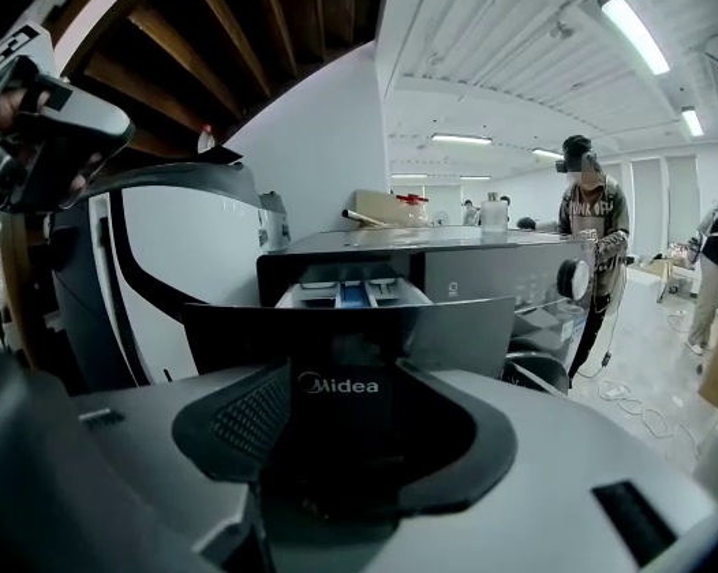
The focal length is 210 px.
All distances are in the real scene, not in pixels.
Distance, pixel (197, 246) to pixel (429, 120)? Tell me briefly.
Roughly 382.0 centimeters in a straight line.
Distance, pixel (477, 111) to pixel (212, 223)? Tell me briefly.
Roughly 372.9 centimeters in a straight line.
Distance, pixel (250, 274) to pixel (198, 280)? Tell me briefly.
Roughly 13.1 centimeters in a straight line.
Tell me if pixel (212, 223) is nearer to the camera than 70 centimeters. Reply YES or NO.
YES.
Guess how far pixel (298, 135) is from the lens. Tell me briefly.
About 130.4 centimeters from the camera.
